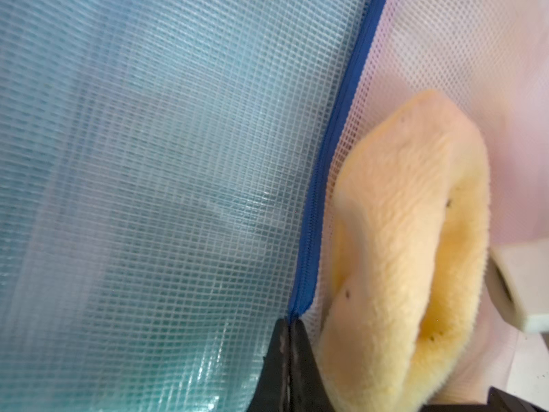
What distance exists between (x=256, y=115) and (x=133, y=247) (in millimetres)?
70

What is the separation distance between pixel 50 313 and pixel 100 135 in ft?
0.200

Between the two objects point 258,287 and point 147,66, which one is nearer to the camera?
point 147,66

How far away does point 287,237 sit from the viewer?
0.373ft

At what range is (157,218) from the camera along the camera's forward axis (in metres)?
0.093

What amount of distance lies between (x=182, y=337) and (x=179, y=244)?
0.039 metres

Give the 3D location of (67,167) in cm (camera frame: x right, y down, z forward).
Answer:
(-7.1, -1.3, 8.2)

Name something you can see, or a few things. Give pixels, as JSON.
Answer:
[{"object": "blue zipper", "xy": [333, 142]}, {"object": "cloth", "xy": [401, 232]}]

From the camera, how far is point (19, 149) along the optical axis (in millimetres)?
78

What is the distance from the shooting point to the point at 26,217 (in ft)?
0.261

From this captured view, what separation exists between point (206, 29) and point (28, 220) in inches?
3.49

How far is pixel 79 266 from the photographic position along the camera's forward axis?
3.38 inches

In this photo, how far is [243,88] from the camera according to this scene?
0.319 ft

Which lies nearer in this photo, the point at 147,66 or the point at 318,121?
the point at 147,66

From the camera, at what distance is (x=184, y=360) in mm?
104

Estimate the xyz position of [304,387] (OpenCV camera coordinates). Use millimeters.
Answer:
(8, 46, 63)

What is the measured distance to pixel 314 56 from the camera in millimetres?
104
